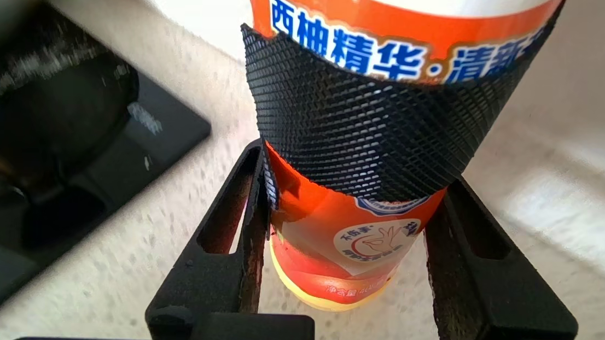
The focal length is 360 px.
Check which of the spot at pixel [132, 318] and the black hob at [66, 144] is farther from the camera. black hob at [66, 144]
For this image, determine the depth of the orange-labelled bottle at [351, 238]. [inches] Just the number. 3.8
Say the depth of the spot at pixel [187, 150]. [inches] Just the number. 8.4
The black hob at [66, 144] to the orange-labelled bottle at [351, 238], how far? [inches] Just the number. 7.9
From where this photo was taken, how far away is the spot at pixel [9, 317]? [inches] Just the number. 6.4
